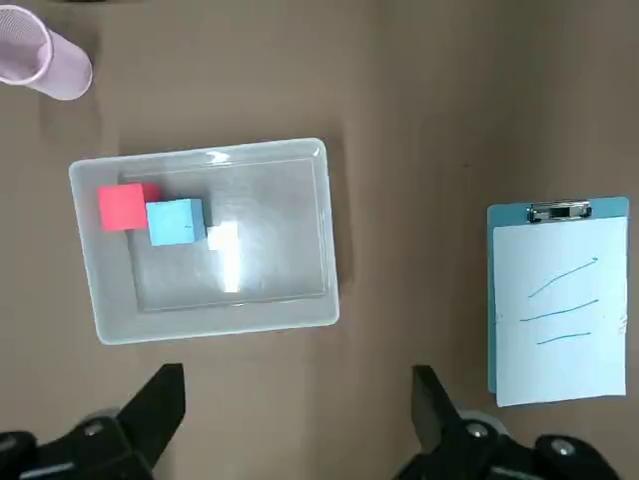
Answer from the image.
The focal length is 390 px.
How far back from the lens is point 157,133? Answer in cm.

57.2

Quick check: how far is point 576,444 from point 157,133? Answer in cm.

60.9

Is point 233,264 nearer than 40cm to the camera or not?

No.

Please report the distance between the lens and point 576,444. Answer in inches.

3.5

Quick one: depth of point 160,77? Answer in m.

0.562

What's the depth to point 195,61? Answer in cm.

56.0

